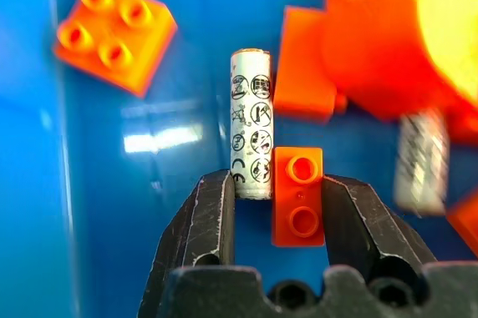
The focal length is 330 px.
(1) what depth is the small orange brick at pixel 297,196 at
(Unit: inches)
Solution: Approx. 4.2 inches.
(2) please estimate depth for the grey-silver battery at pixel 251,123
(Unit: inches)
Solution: Approx. 4.2 inches.
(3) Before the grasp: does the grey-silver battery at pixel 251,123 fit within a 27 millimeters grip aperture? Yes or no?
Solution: Yes.
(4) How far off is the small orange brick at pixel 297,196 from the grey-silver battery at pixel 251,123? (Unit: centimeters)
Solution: Approx. 2.8 centimeters.
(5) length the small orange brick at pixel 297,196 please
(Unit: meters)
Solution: Approx. 0.032 meters.
